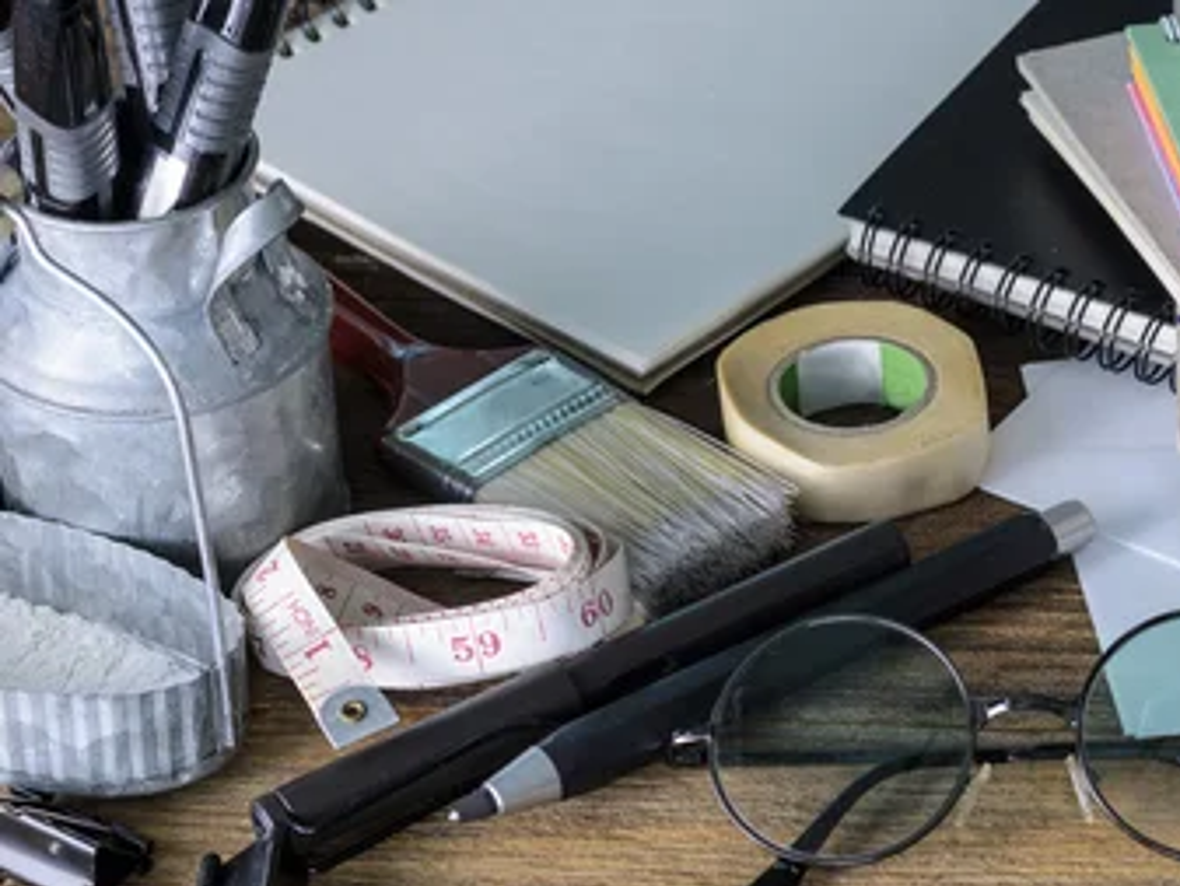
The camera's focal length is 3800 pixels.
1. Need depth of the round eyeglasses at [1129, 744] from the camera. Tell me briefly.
Seen from the camera, the round eyeglasses at [1129, 744] lies at a depth of 75.0 cm.
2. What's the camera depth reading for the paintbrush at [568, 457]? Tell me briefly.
The paintbrush at [568, 457] sits 79.1 cm from the camera.
